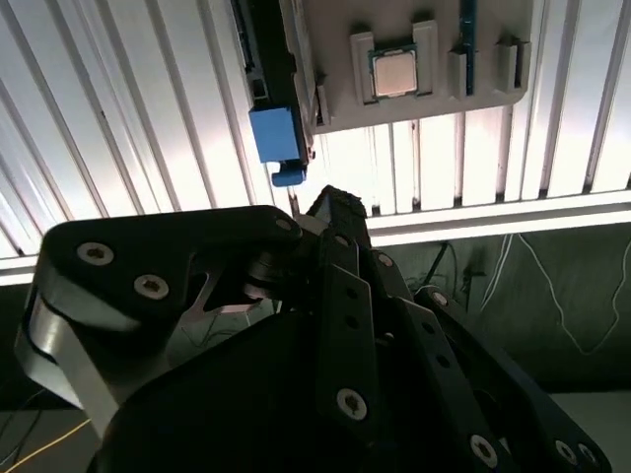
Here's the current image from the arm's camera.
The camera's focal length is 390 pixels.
Prompt: How much distance separates the camera from the surface at [136, 28]? Tell me briefly.
Response: Estimated at 315 millimetres.

Prompt: Between the surface at [206, 39] and the surface at [580, 291], what's closest to the camera? Tell me briefly.
Response: The surface at [206, 39], it seems.

Prompt: distance camera the square processor chip located at [394, 72]
Tell me briefly.
Response: Close to 304 millimetres.

Prompt: The square processor chip located at [394, 72] and the surface at [602, 186]: distance? Tell me briefly.
Response: Somewhere around 234 millimetres.

Prompt: Tell me the distance between the surface at [580, 291] and the surface at [530, 129]. Tell me briefly.
Response: Close to 1418 millimetres.

